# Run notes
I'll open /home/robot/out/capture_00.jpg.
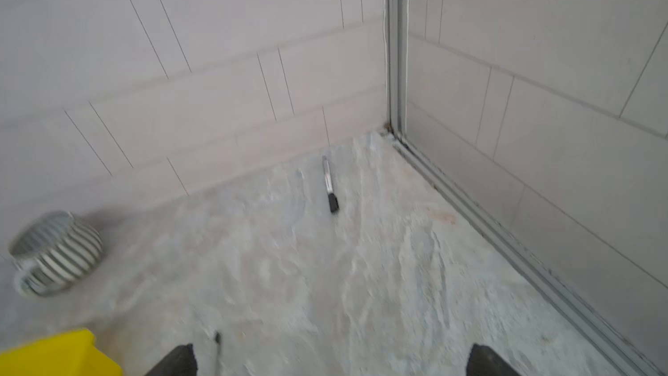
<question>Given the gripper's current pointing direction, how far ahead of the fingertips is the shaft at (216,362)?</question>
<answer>14.9 cm</answer>
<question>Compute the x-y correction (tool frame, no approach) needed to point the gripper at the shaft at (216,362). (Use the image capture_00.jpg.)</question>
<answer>Left: 13.5 cm, down: 23.1 cm</answer>
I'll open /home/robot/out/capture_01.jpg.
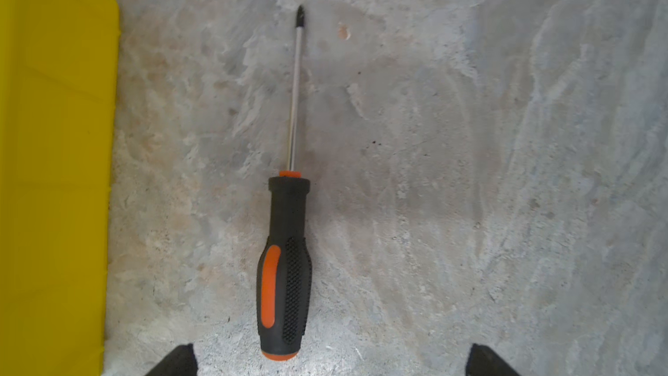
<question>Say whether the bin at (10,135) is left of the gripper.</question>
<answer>Yes</answer>
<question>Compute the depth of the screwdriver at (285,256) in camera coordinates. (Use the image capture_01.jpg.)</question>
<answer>16.3 cm</answer>
